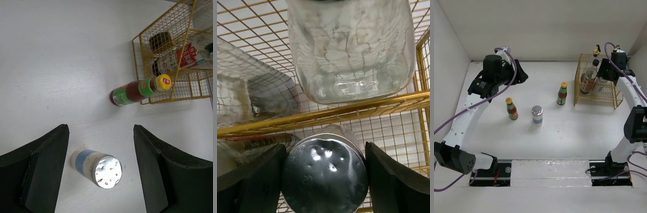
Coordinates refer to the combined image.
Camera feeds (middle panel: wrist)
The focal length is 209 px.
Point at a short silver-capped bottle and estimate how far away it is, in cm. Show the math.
Location: (324, 181)
Opposite edges: (282, 178), (367, 178)
Size in the image = 367 - 282 = 85 px
Real size: about 5.4 cm
Depth = focal length * real size / size in the image = 209 * 5.4 / 85 = 13.3 cm
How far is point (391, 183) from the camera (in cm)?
8.5
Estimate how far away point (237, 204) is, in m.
0.07
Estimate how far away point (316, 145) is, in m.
0.13
